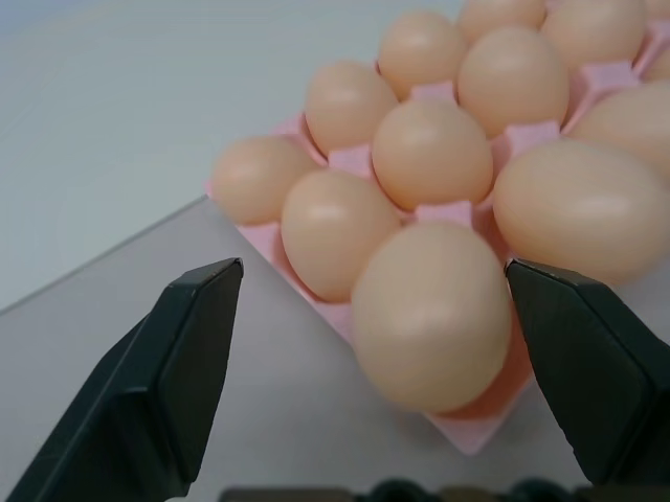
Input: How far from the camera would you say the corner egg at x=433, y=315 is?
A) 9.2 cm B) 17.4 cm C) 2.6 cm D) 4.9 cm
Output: A
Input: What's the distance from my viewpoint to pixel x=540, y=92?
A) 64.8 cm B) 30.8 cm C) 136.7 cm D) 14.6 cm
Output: D
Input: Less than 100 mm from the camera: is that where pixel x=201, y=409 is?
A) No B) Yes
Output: B
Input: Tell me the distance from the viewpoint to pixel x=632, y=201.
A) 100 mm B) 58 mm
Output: A
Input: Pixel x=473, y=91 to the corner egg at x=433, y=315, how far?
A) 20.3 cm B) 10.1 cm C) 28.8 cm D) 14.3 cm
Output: B
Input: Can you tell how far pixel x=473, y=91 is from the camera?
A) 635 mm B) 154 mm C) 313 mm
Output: B
